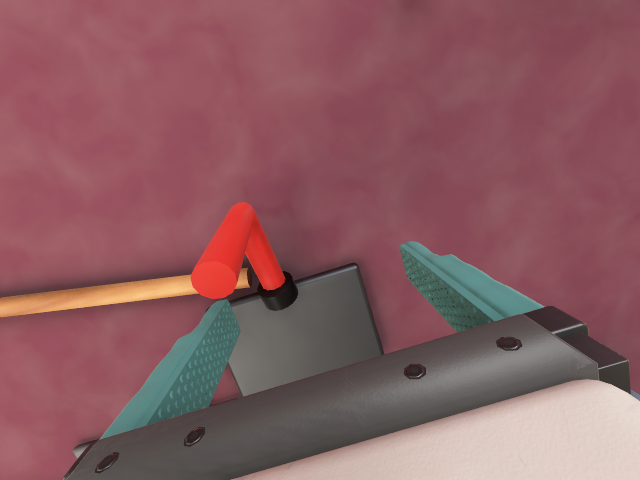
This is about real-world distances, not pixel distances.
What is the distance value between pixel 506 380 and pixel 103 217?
265mm

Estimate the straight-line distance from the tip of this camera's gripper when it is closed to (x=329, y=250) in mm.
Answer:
58

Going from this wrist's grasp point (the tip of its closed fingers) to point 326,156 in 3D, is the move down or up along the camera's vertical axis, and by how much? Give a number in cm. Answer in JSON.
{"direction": "up", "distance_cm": 9.4}

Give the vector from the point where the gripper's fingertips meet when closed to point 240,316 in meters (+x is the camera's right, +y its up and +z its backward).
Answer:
(-0.063, -0.031, -0.051)

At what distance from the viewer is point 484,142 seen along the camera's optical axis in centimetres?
22.1

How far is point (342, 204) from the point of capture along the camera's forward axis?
0.228m

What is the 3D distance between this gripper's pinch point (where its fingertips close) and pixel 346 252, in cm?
6.2

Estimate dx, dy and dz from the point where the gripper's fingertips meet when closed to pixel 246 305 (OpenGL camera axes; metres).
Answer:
(-0.057, -0.021, -0.049)

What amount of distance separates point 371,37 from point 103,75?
18.7cm

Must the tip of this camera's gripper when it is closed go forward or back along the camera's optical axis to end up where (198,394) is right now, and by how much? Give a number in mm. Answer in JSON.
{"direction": "back", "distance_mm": 62}

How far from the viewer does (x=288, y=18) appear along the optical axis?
19.7 cm

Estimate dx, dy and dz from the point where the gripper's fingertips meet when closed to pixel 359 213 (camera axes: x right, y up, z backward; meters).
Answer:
(0.032, 0.052, -0.047)

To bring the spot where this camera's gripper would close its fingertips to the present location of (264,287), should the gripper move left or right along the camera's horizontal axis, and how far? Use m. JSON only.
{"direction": "left", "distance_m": 0.039}

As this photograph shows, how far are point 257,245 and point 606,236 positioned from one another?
284 millimetres

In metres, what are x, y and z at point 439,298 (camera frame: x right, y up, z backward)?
(0.053, -0.026, -0.130)

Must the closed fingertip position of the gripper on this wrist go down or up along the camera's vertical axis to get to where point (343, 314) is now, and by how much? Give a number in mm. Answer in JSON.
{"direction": "down", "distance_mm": 30}

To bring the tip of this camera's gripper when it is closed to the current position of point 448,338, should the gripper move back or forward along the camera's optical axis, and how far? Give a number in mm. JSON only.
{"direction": "back", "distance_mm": 114}

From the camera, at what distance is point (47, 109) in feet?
0.671

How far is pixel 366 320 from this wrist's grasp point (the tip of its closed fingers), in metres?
0.077

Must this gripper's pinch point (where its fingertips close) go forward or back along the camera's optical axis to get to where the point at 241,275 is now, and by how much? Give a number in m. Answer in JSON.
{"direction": "forward", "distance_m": 0.040}
